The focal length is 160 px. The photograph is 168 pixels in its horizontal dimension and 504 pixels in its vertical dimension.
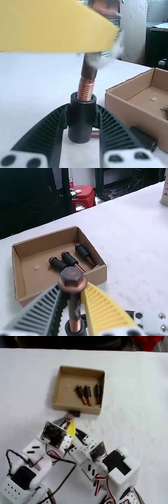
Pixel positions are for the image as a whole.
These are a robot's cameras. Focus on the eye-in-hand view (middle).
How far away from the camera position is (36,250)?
12.80 inches

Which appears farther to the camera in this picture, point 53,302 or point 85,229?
point 85,229

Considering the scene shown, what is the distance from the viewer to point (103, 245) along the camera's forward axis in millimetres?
369

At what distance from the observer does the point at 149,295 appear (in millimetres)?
291

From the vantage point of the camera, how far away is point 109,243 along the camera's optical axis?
1.234 feet

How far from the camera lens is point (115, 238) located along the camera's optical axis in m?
0.391

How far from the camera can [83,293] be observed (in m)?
0.110

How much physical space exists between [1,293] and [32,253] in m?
0.098

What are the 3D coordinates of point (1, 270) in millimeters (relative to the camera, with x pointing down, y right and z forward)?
(34, -154, 292)

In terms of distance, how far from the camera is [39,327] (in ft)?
0.266

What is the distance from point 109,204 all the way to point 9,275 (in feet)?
1.214

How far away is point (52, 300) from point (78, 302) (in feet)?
0.084

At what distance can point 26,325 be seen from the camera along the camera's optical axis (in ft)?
0.266

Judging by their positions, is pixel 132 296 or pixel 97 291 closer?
pixel 97 291

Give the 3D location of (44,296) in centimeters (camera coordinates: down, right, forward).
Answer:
(2.8, -2.6, 10.1)

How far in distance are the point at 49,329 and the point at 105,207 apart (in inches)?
18.11

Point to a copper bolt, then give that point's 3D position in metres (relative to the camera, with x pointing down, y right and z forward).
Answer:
[72, 280], at (0.020, -0.008, 0.108)

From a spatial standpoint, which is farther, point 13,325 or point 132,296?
point 132,296
